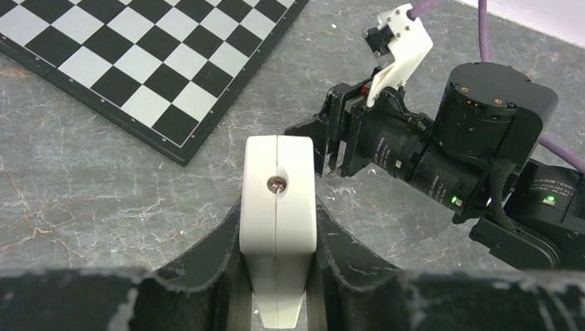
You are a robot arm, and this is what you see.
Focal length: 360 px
1. Estimate the camera's range to the spot at 553,228.
A. 0.43 m
B. 0.25 m
C. 0.14 m
D. 0.08 m
B. 0.25 m
2. Please report the distance between the lens and the spot at 86,196.
A. 0.17 m
B. 1.24 m
C. 0.33 m
D. 0.64 m
C. 0.33 m
3. Can you tell if the spot at 83,203 is more than 0.59 m away from the camera?
A. Yes
B. No
B. No
